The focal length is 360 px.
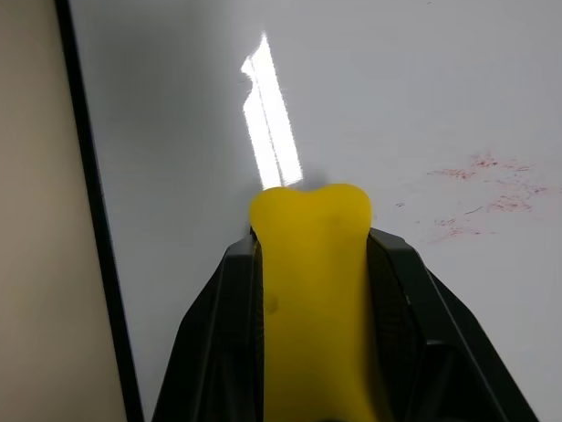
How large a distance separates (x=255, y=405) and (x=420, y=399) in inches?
1.18

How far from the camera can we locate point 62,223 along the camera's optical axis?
0.337 ft

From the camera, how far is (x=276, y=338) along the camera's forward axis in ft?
0.273

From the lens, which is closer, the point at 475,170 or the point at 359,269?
the point at 359,269

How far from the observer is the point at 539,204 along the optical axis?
12.5 cm

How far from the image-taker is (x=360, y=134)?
4.77 inches

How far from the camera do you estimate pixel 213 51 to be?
121 mm

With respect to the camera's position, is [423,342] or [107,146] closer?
[423,342]

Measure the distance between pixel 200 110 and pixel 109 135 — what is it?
0.097 feet

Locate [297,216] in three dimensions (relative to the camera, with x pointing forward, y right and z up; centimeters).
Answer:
(9.3, 0.4, -0.2)

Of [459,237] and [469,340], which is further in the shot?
[459,237]

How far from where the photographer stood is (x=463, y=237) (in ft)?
0.390

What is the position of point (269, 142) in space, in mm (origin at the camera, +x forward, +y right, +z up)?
(118, -4, 22)

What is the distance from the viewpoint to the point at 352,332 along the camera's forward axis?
0.273 ft

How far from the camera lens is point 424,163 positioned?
0.397 feet

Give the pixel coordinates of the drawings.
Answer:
[492, 189]

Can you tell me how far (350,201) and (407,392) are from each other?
47mm

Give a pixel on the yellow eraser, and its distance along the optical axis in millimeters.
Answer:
(313, 305), 85 millimeters

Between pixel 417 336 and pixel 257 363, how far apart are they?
2.8 cm
